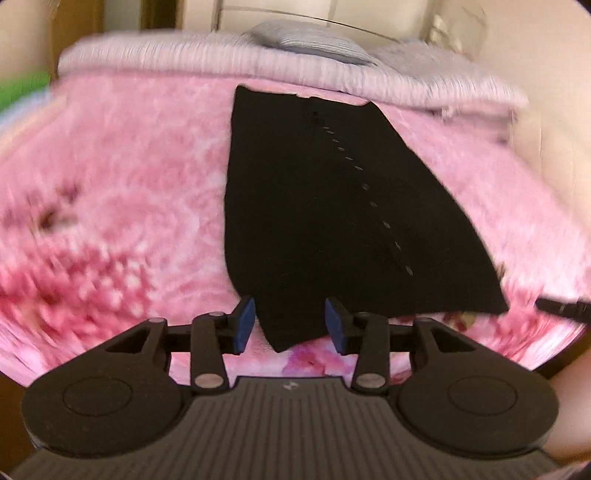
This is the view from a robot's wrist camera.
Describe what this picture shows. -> An open black gripper with blue-tipped fingers faces a bed with pink floral bedding, where a black garment lies spread out.
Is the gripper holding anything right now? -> No, its jaws are open and nothing is held between them.
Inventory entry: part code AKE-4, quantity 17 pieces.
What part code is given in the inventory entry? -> AKE-4
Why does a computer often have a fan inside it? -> The fan moves air over hot parts such as the processor to keep them from overheating.
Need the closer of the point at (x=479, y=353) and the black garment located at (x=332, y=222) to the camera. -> The point at (x=479, y=353)
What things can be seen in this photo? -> A bed, floral bedding, a black garment, a pillow, a gripper
